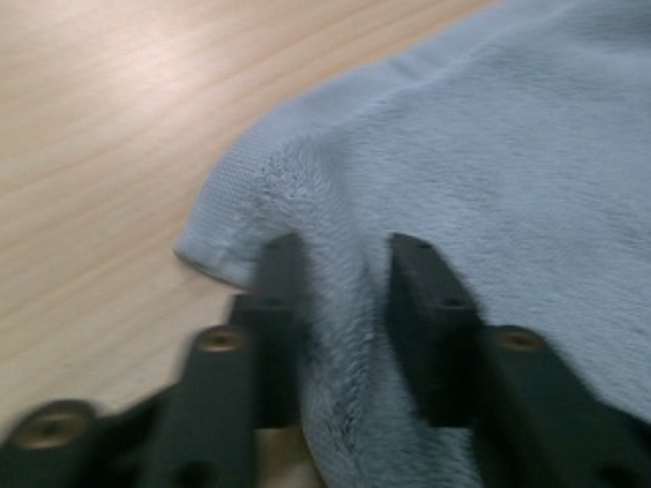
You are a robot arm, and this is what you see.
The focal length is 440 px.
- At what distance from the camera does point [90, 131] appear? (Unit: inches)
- 5.4 inches
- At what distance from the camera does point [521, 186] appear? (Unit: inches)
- 5.0 inches
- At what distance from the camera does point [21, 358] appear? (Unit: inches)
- 4.0 inches
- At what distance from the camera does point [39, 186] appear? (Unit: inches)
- 4.9 inches
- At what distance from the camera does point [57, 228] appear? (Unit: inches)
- 4.7 inches
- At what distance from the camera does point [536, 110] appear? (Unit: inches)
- 6.1 inches
